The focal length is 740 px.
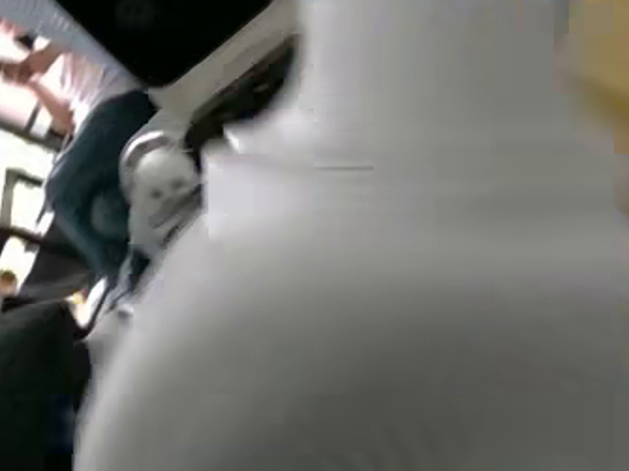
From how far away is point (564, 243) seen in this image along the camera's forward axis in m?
0.065

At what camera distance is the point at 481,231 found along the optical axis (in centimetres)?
6.9

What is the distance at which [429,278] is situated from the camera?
6.6 centimetres

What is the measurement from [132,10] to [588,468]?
13.2 cm

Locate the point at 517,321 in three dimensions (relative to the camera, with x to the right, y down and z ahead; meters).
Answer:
(0.016, 0.007, 0.061)

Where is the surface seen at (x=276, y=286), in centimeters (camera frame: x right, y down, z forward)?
(-0.4, 0.5, 6.8)

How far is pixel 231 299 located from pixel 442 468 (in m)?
0.024

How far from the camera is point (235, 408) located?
64 millimetres

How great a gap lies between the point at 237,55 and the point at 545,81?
0.103 m

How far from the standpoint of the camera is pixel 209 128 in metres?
0.178

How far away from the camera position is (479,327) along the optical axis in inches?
2.44

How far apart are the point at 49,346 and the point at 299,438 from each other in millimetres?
45

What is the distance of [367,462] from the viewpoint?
6.5 cm

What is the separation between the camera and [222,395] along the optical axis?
0.064 meters

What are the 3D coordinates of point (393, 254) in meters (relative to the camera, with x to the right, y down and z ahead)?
(0.007, 0.002, 0.068)

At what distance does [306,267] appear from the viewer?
69 millimetres
